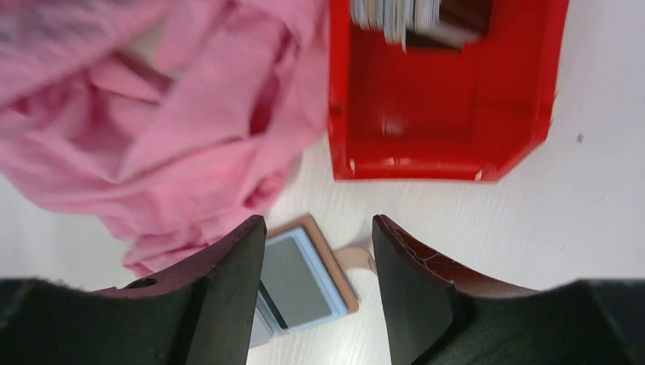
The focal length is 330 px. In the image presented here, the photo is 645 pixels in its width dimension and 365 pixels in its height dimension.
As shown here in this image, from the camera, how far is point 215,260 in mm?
91

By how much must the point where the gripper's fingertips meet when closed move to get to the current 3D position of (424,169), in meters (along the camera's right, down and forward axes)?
(0.073, -0.027, 0.079)

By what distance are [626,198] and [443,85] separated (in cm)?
17.8

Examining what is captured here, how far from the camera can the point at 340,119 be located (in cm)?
19.5

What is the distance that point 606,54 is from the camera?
23.3 centimetres

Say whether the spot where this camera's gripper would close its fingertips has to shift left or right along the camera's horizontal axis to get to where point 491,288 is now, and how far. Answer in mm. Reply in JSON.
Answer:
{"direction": "right", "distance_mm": 37}

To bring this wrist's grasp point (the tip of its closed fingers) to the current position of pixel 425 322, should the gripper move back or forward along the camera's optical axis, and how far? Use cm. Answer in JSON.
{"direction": "back", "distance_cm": 7.5}

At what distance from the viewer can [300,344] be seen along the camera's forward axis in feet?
1.083

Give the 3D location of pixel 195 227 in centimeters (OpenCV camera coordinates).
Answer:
(-10.9, 3.8, 28.4)

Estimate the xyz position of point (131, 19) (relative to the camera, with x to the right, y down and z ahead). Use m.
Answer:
(-0.125, -0.109, 0.215)

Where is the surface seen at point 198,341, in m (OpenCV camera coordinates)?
(-0.026, 0.034, 0.070)

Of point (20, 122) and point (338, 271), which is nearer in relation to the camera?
point (20, 122)

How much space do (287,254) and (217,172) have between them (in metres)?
0.095

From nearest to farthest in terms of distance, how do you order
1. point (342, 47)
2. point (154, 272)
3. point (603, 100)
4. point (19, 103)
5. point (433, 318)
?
1. point (433, 318)
2. point (342, 47)
3. point (19, 103)
4. point (603, 100)
5. point (154, 272)

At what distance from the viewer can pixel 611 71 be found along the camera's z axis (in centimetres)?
23.5

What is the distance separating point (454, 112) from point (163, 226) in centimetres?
25.3

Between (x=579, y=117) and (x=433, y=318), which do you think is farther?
(x=579, y=117)

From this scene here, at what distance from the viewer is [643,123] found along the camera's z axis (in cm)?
24.5

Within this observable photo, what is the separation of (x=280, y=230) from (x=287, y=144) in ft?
0.325

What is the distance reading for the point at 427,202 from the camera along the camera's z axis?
276mm

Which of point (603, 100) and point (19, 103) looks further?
point (603, 100)

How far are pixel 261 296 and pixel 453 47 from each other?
257 millimetres

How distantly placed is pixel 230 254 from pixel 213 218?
0.177 metres

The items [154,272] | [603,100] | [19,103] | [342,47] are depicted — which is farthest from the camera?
[154,272]

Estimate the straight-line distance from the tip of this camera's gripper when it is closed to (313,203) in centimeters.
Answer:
13.4

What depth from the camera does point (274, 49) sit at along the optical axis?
0.203 meters

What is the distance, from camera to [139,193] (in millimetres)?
268
